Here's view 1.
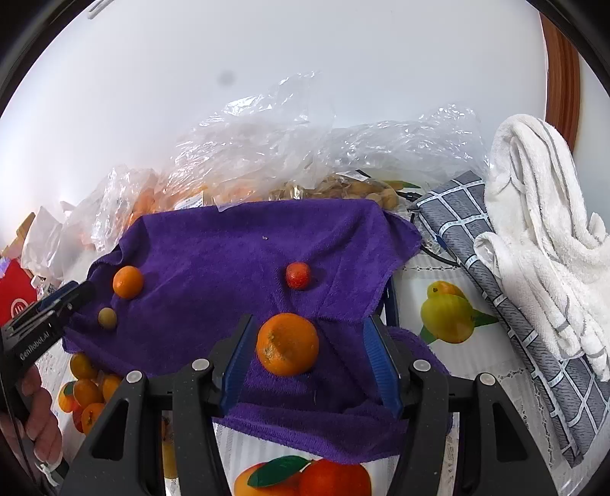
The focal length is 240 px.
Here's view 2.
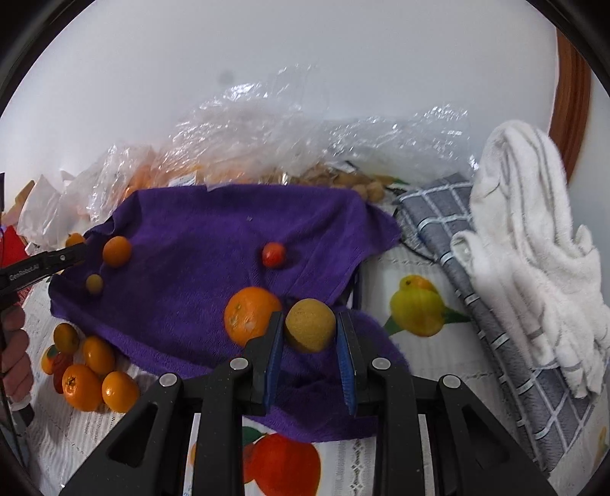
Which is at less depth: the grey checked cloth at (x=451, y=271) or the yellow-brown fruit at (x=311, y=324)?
the yellow-brown fruit
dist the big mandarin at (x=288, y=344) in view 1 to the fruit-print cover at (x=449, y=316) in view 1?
132 millimeters
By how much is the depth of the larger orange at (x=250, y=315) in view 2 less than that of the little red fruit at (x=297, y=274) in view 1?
48 millimeters
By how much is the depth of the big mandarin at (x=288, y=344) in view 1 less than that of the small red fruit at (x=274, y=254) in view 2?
65 millimeters
